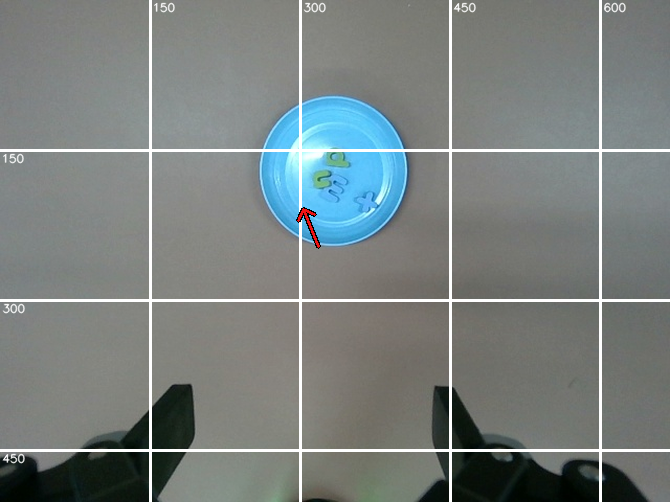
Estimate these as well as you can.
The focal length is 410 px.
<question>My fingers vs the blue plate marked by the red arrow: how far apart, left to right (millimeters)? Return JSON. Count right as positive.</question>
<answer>{"right_mm": -41}</answer>
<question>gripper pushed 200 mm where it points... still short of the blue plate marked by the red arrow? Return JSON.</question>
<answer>{"estimate": true}</answer>
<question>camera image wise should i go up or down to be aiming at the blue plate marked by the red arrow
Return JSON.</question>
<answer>{"estimate": "up"}</answer>
